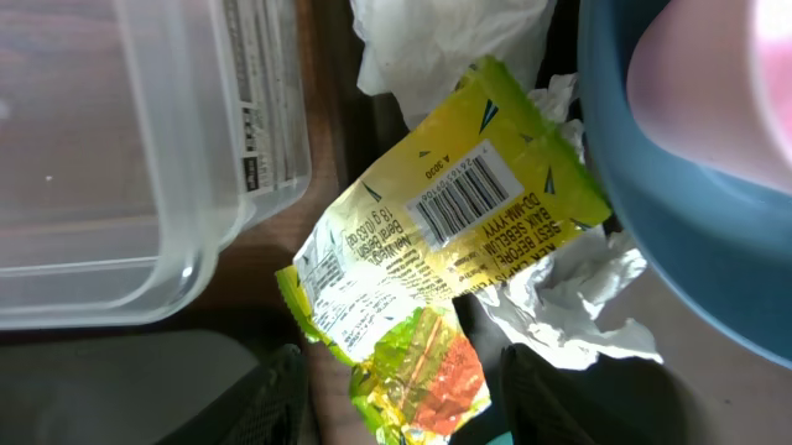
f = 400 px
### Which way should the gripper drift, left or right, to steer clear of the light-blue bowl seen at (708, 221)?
left

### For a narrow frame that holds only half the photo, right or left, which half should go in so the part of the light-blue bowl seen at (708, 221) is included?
right

